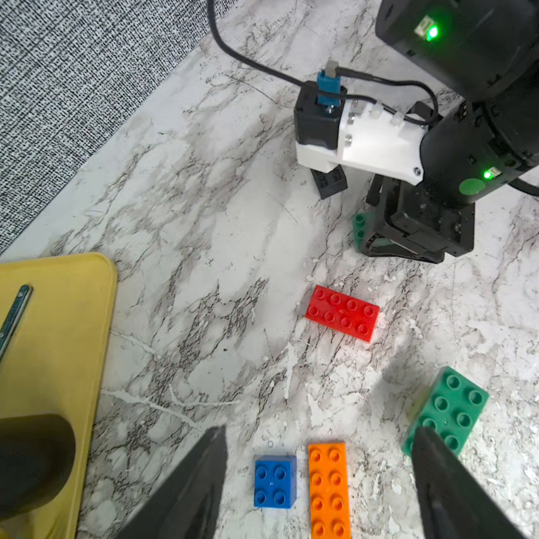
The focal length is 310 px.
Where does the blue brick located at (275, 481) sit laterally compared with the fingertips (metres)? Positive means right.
-0.030
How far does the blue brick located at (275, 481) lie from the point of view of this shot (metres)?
0.249
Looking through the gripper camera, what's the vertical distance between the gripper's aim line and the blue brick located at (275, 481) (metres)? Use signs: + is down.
0.168
